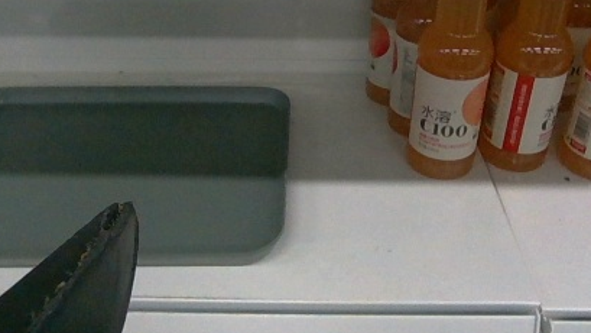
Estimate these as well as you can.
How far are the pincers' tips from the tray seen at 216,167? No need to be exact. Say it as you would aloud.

Forty-four centimetres

